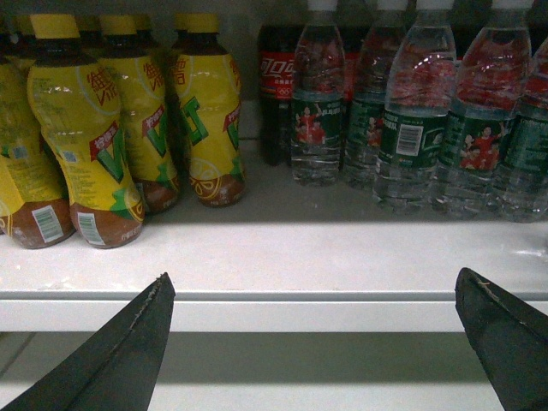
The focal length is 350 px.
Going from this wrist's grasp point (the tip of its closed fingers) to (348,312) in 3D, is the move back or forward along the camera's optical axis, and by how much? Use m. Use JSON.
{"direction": "forward", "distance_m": 0.194}

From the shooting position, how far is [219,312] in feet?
0.965

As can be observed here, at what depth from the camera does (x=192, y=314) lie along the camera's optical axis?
0.295 metres

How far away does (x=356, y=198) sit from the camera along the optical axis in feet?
1.444

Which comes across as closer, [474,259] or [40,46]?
[40,46]

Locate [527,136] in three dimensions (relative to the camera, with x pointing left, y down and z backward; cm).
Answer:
(-24.7, -7.7, -34.6)

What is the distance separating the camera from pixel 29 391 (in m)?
0.062

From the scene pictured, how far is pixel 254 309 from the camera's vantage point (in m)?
0.294

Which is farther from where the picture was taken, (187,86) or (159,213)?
(159,213)

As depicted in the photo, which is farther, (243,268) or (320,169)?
(320,169)

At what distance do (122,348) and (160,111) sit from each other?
12.77 inches

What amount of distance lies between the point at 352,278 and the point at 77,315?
23.9 centimetres

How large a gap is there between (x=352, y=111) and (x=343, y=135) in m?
0.036

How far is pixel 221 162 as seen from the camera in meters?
0.382

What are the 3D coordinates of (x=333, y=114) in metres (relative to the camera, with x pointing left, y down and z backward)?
(-0.062, -0.119, -0.414)

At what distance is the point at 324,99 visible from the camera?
402mm

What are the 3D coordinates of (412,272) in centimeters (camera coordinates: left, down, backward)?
(-12.1, 5.5, -31.8)

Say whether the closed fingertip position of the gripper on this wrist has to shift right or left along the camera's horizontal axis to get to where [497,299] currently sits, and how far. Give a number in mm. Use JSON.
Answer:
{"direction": "right", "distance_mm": 43}

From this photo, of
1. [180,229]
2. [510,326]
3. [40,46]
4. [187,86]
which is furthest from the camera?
[180,229]

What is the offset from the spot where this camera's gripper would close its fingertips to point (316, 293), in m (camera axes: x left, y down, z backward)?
(-0.021, 0.047, -0.197)

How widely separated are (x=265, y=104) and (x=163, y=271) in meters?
0.272

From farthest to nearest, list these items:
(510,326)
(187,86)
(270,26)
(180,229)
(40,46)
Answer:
(270,26) > (180,229) > (187,86) > (40,46) > (510,326)

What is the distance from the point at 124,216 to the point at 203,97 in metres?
0.139

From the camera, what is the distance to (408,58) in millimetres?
331

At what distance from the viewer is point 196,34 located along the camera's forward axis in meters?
0.333

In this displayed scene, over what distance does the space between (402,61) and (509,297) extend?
1.012ft

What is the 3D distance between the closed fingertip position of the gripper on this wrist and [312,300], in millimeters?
207
